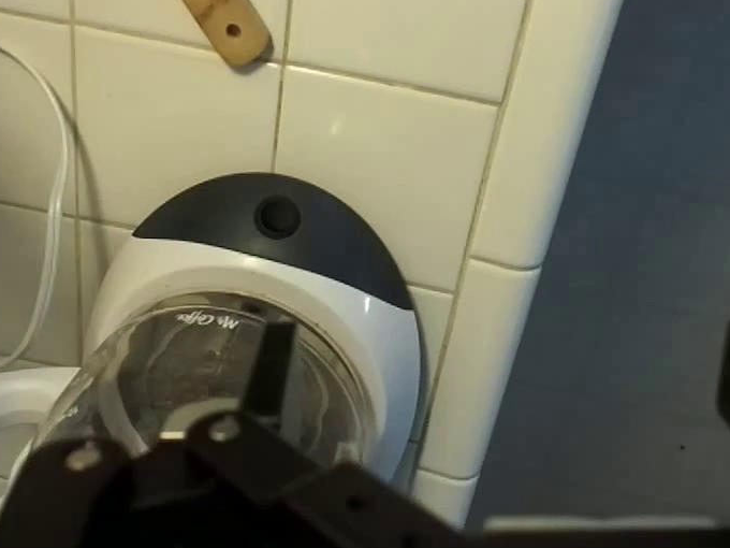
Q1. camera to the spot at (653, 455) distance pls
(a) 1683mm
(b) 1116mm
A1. (a)

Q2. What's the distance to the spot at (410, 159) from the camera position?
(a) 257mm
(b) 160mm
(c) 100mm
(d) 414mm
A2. (d)

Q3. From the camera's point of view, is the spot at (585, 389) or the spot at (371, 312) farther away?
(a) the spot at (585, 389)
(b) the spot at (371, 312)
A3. (a)

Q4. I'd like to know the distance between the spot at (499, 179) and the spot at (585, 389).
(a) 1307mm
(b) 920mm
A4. (a)

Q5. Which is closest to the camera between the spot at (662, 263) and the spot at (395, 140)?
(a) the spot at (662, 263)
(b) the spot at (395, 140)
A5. (b)

